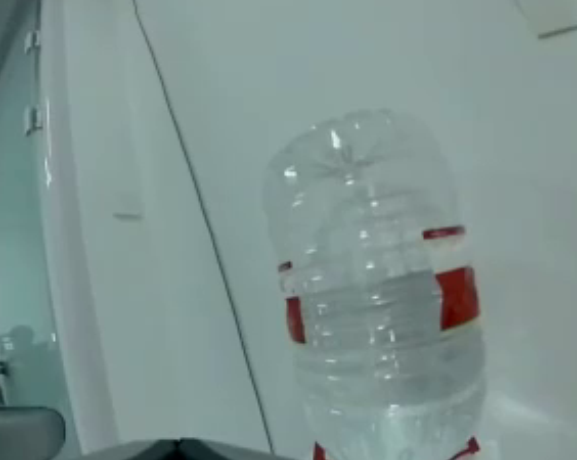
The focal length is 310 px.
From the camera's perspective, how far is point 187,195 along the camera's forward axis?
78.8 centimetres

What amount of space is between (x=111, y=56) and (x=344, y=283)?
113.3cm

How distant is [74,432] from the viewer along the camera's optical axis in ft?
1.697

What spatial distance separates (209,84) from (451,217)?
2.170ft

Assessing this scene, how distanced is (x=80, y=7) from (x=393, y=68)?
113.0 cm

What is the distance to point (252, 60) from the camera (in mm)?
717

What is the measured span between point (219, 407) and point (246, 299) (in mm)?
303

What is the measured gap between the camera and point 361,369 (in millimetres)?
332

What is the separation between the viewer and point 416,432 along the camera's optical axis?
312 mm

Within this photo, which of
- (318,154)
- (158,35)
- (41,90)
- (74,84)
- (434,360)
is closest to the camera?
(434,360)

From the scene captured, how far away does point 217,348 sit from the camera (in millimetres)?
710

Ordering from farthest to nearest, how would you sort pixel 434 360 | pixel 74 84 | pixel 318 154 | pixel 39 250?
pixel 74 84 > pixel 39 250 > pixel 318 154 > pixel 434 360

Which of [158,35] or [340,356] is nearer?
[340,356]

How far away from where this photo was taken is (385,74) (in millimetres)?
588

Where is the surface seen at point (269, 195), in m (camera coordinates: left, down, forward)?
(0.026, -0.049, 0.448)

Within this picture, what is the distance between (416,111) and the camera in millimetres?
564

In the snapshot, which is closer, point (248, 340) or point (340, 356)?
point (340, 356)

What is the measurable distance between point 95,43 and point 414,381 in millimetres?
1292

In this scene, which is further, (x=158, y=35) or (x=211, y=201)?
(x=158, y=35)

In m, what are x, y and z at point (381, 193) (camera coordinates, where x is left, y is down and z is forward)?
(-0.101, -0.040, 0.354)

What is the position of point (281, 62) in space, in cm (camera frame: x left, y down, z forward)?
(-0.1, -37.4, 68.4)

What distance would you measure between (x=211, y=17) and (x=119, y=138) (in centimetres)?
44.9

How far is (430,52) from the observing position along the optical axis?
55.3cm
